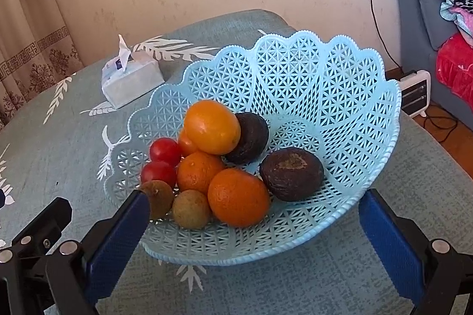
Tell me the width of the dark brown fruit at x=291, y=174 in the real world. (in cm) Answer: 3.9 cm
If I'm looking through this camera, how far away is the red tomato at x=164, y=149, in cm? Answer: 19.5 cm
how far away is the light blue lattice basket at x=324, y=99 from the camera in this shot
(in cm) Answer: 21.8 cm
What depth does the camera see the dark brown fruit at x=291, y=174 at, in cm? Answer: 15.7 cm
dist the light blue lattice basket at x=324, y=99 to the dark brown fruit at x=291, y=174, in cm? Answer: 8.8 cm
